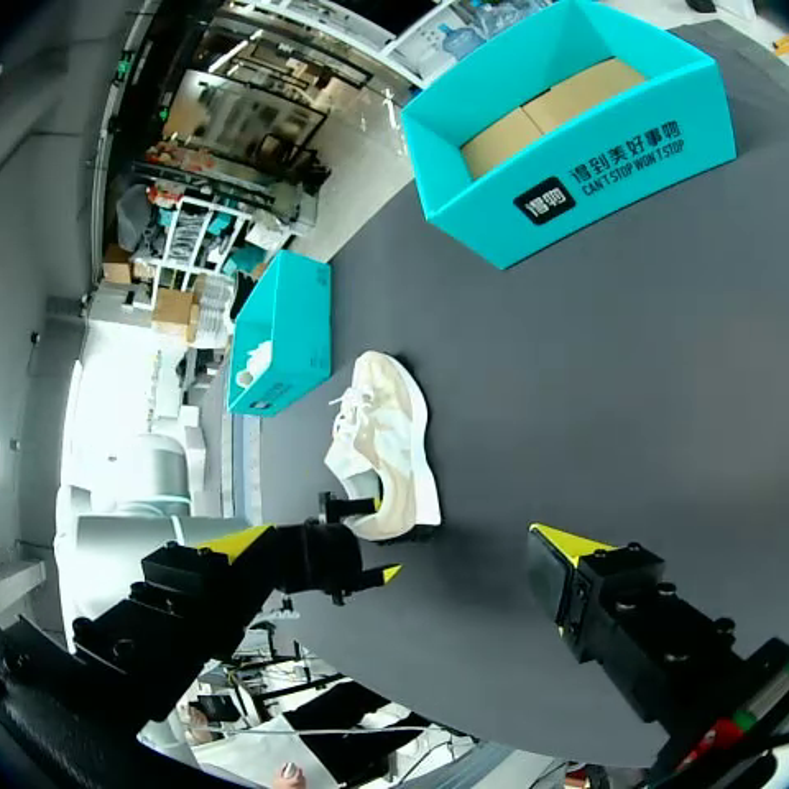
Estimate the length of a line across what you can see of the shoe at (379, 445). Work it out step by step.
Physical span ≈ 13.1 cm
Edge pixels: (328, 452), (424, 439)
Span in pixels = √((424 - 328)² + (452 - 439)²) = 97 px
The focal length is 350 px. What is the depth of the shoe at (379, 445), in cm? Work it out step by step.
Depth = focal length × physical span / span in pixels = 350 × 13.1 / 97 = 47.3 cm
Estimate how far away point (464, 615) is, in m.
0.39
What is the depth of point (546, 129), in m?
0.35
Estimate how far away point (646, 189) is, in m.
0.25
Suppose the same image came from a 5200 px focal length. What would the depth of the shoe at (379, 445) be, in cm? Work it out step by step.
Depth = focal length × physical span / span in pixels = 5200 × 13.1 / 97 = 702.3 cm
